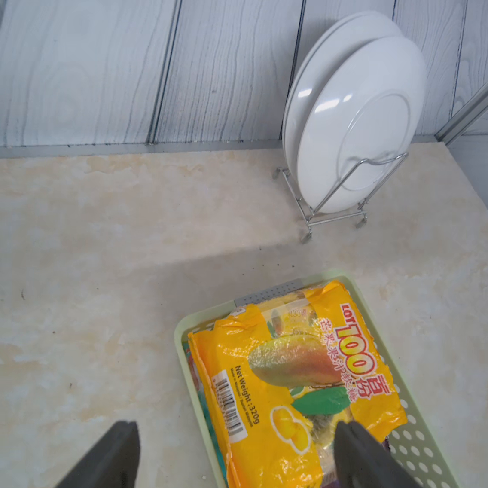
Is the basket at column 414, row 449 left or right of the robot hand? My answer: right.
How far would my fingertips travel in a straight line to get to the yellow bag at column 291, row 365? Around 152 mm, I'd say.
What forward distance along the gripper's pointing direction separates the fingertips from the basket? That'd be 113 mm.
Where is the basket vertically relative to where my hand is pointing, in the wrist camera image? Target offset 190 mm down.
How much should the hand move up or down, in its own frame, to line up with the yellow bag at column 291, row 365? It's 87 mm down in the gripper's frame.
